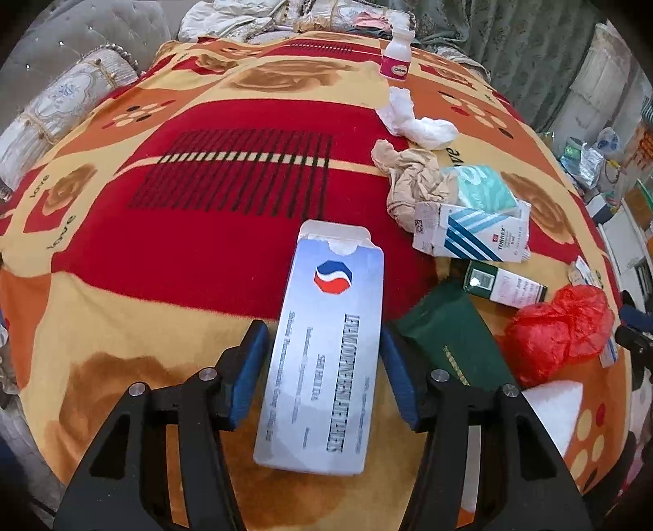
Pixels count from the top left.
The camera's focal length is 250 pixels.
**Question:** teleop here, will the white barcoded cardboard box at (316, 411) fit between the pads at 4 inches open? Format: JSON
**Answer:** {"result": true}

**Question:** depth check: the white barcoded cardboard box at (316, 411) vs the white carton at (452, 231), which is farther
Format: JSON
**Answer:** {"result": "white carton"}

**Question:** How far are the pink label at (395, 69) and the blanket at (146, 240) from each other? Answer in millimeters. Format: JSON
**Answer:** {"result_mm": 441}

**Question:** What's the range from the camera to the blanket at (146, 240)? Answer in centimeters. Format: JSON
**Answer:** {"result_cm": 14.0}

